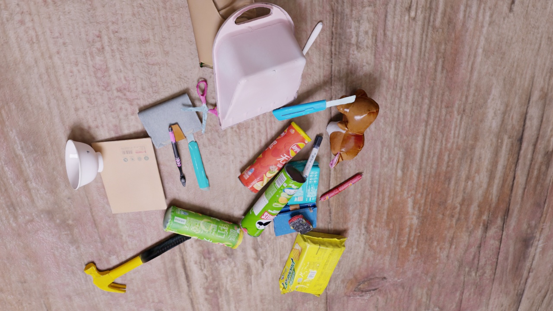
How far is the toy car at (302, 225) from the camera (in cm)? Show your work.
Edges: (292, 216), (307, 232)
True size across the line of sight ≈ 6.4 cm
Size in pixels = √((307 − 292)² + (232 − 216)²) = 22 px
Focal length ≈ 400 px
Distance from the camera = focal length × true size / size in pixels = 400 × 6.4 / 22 = 116.4 cm
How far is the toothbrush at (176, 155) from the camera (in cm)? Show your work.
Edges: (170, 125), (184, 186)
True size across the line of sight ≈ 16.0 cm
Size in pixels = √((184 − 170)² + (186 − 125)²) = 63 px
Distance from the camera = focal length × true size / size in pixels = 400 × 16.0 / 63 = 101.6 cm
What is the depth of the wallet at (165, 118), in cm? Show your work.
Edges: (147, 132), (195, 112)
True size across the line of sight ≈ 13.0 cm
Size in pixels = √((195 − 147)² + (132 − 112)²) = 52 px
Distance from the camera = focal length × true size / size in pixels = 400 × 13.0 / 52 = 100.0 cm
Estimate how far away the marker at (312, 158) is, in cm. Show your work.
Edges: (320, 133), (304, 177)
True size across the line of sight ≈ 12.8 cm
Size in pixels = √((320 − 304)² + (177 − 133)²) = 47 px
Distance from the camera = focal length × true size / size in pixels = 400 × 12.8 / 47 = 108.9 cm
